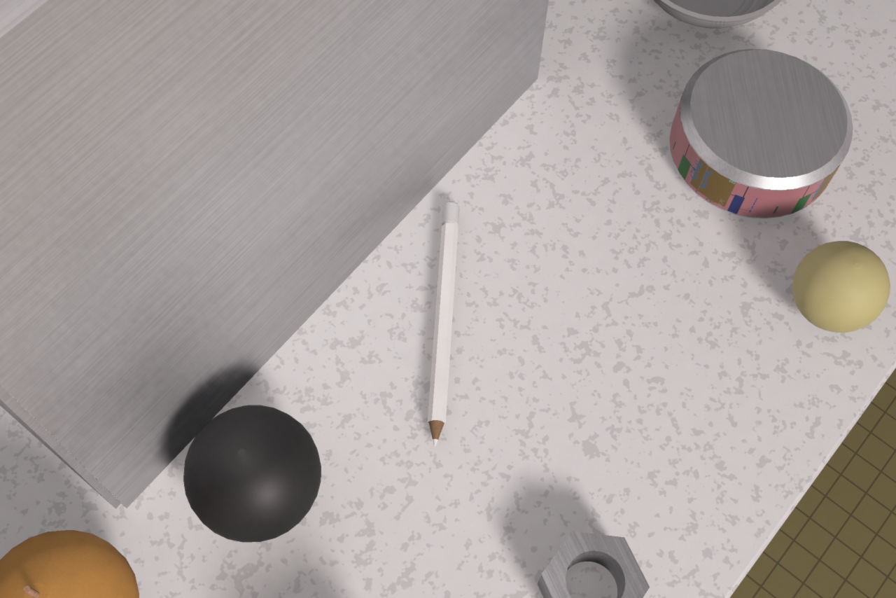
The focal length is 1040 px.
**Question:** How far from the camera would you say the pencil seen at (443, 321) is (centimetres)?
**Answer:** 49.2cm

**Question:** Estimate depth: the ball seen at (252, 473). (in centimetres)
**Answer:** 41.0cm

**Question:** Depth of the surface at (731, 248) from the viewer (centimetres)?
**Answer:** 52.0cm

